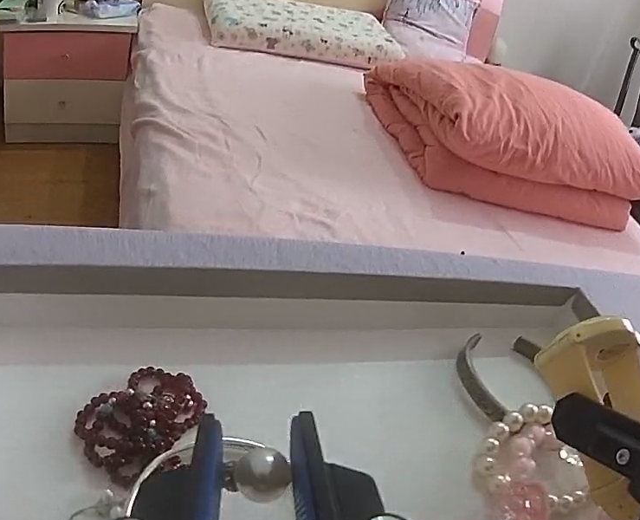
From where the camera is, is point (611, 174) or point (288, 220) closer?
point (288, 220)

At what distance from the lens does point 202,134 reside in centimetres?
104.8

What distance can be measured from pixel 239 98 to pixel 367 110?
37.1 centimetres

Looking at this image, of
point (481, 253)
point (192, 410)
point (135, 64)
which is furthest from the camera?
point (135, 64)

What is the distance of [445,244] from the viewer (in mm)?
978

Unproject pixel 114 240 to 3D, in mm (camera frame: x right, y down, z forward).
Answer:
(-107, -11, 265)

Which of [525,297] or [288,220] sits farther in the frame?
[288,220]

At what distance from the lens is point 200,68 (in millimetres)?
1348

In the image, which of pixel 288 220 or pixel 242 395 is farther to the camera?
pixel 288 220

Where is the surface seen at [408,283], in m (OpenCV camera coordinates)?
(0.044, 0.011, 0.260)

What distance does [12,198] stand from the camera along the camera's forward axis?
1.388 meters

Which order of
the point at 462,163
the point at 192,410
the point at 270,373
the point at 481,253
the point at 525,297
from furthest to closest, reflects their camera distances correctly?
the point at 462,163, the point at 481,253, the point at 525,297, the point at 270,373, the point at 192,410

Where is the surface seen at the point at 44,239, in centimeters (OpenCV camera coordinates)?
(-14.3, -1.3, 25.1)

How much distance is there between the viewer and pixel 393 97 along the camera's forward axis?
1.383 m

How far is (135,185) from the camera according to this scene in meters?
0.979

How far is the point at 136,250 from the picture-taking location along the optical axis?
0.262m

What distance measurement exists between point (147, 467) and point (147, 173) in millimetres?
842

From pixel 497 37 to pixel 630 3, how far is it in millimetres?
972

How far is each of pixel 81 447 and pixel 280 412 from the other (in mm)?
80

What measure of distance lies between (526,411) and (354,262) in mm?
121

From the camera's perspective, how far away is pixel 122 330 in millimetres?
213

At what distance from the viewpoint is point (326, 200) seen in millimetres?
971

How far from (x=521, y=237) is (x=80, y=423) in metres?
1.076
